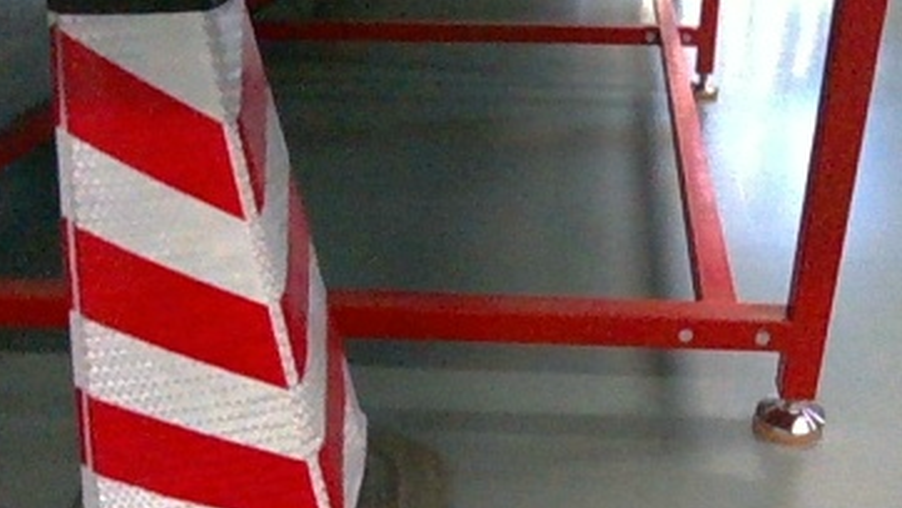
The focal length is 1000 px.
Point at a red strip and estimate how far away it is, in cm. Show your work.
Location: (115, 113)
Edge pixels: (127, 162), (166, 95)
Apparent size = √((166 − 127)² + (162 − 95)²) = 78 px
Actual size ≈ 5.2 cm
Distance from the camera = focal length × actual size / apparent size = 1000 × 5.2 / 78 = 66.7 cm
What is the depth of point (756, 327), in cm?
105.2
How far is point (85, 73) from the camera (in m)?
0.639
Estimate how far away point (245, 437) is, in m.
0.754
